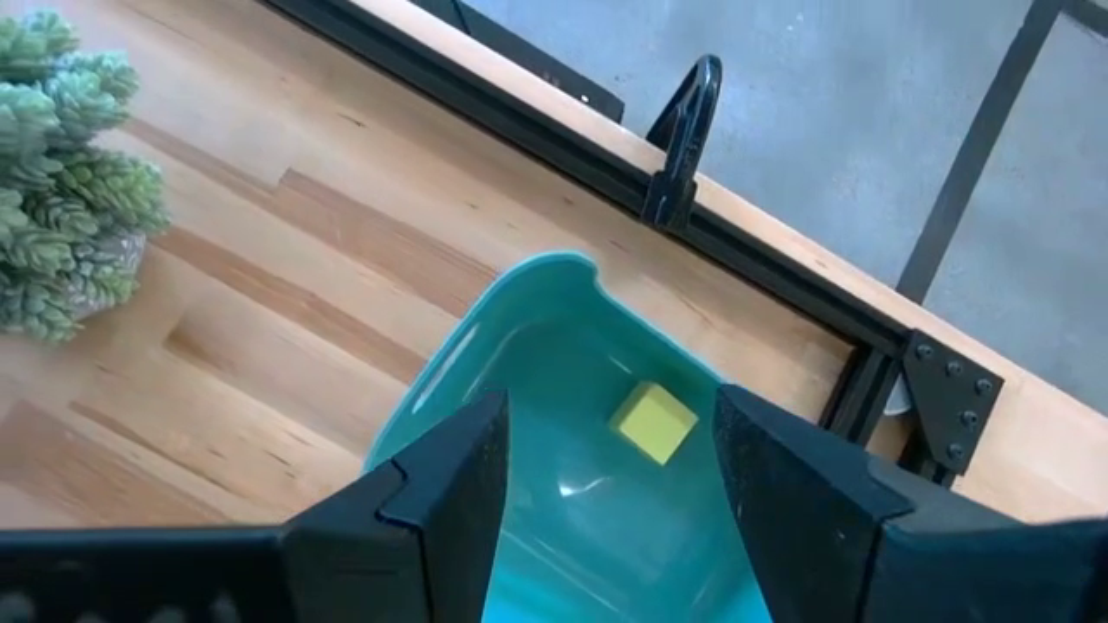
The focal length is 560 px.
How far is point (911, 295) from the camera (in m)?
1.243
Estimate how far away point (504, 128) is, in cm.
30.6
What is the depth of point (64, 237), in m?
0.207
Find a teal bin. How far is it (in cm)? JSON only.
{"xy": [620, 544], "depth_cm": 30.7}
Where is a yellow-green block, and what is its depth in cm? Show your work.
Pixel: (655, 421)
Edges: (627, 400), (681, 441)
Size in the image = sqrt((681 - 627)**2 + (441 - 400)**2) = 68 px
Real size ~ 3.3 cm
Distance from the camera = focal length * real size / size in the image = 560 * 3.3 / 68 = 27.2 cm
